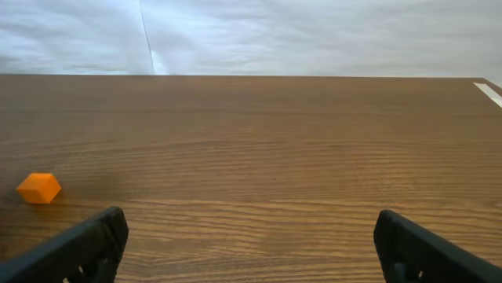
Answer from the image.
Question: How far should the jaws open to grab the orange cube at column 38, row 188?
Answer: 0.043 metres

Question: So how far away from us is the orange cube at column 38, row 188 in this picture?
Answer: Depth: 0.296 metres.

